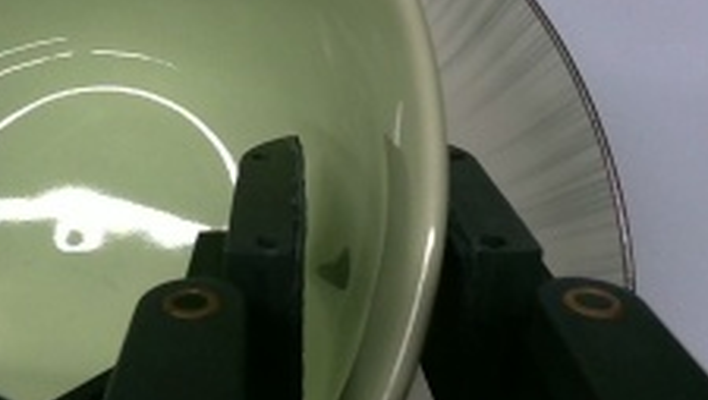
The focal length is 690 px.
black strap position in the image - Black strap not found.
the plate at <527, 70> range from camera - 0.121 m.
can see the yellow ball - No.
the surface at <671, 165> ↔ the surface at <523, 124> distance - 0.036 m.
